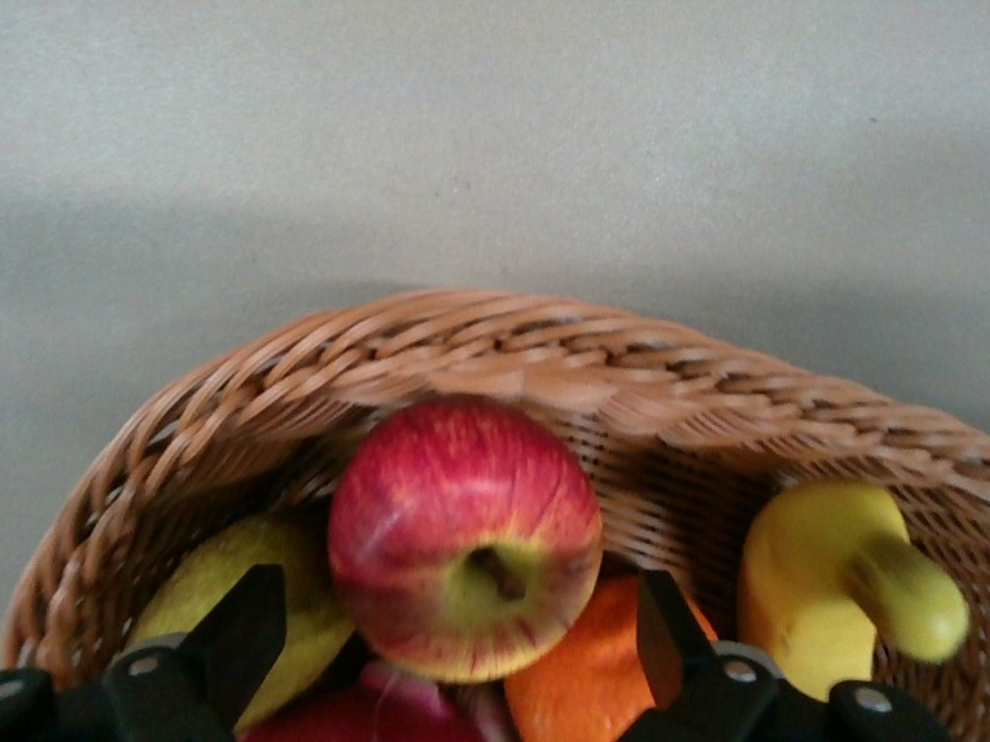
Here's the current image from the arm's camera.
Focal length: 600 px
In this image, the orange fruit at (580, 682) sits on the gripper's right.
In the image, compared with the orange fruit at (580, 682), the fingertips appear higher.
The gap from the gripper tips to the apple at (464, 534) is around 1.7 inches.
